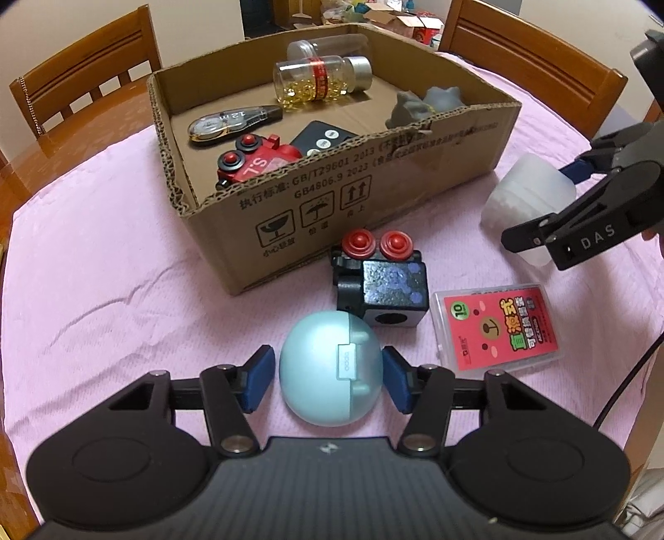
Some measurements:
### Which one is closer up, the spot at (x=337, y=18) or the spot at (x=459, y=118)?
Options: the spot at (x=459, y=118) | the spot at (x=337, y=18)
the spot at (x=459, y=118)

### Which one is closer up, the spot at (x=338, y=435) or the spot at (x=230, y=327)?
Options: the spot at (x=230, y=327) | the spot at (x=338, y=435)
the spot at (x=338, y=435)

### Which one is closer up, the spot at (x=109, y=371) or the spot at (x=308, y=144)?
Options: the spot at (x=109, y=371) | the spot at (x=308, y=144)
the spot at (x=109, y=371)

### Is the separation between the spot at (x=299, y=456) and the camera under 10 cm?
Options: No | Yes
Yes

### What is the Euclidean distance between the spot at (x=109, y=371) and the spot at (x=337, y=18)?
Options: 210 cm | 382 cm
382 cm

